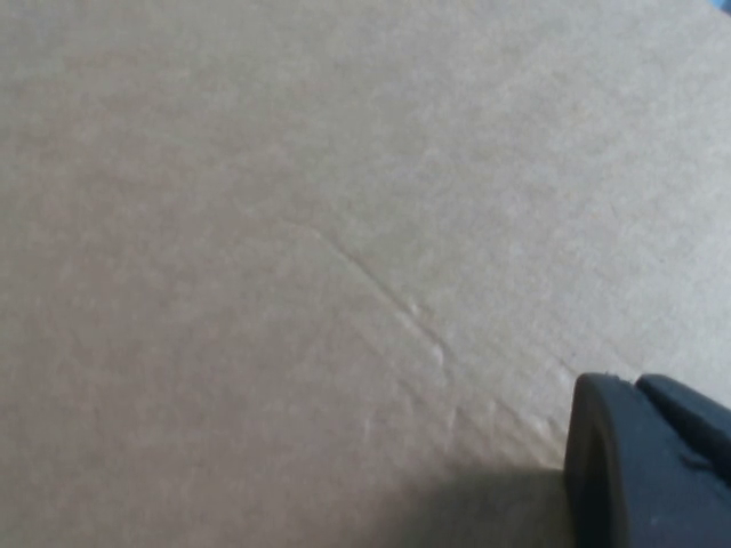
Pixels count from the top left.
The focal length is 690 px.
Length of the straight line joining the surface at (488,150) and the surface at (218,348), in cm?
about 8.5 centimetres
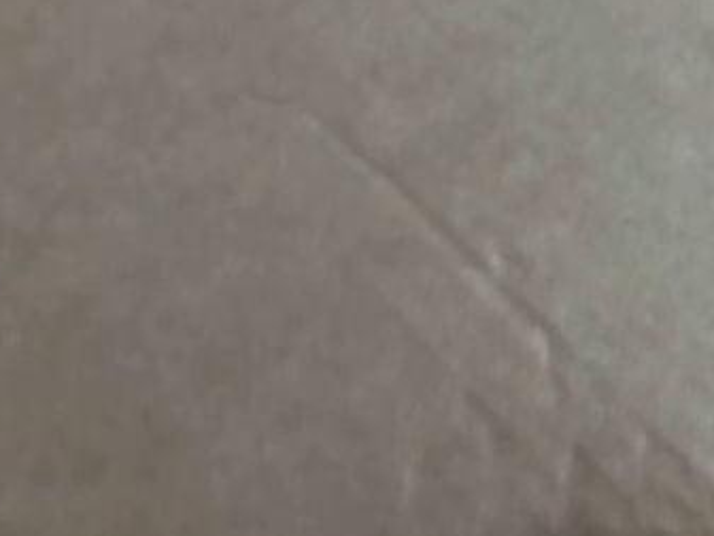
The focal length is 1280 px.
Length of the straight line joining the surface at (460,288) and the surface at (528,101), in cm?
about 2.9 centimetres
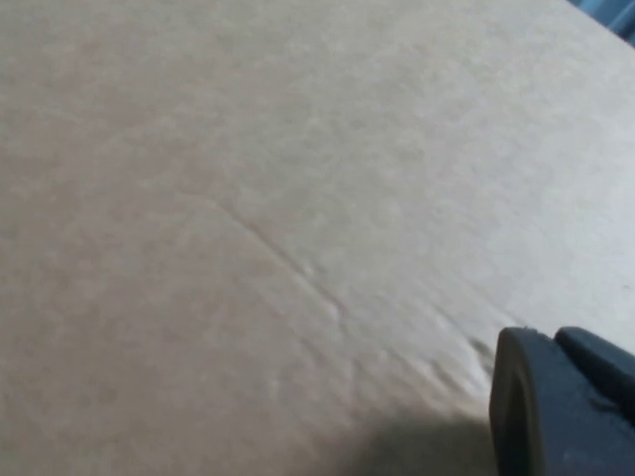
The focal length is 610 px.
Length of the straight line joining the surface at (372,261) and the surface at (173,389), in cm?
about 5.6 centimetres
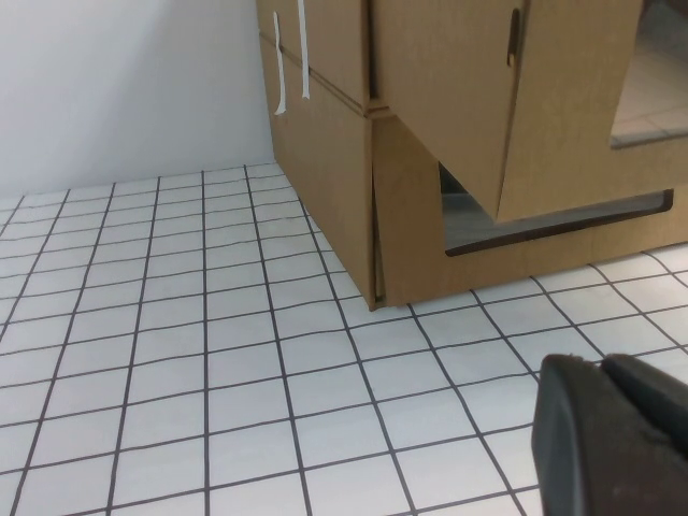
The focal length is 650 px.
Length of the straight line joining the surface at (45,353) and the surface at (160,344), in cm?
about 7.6 centimetres
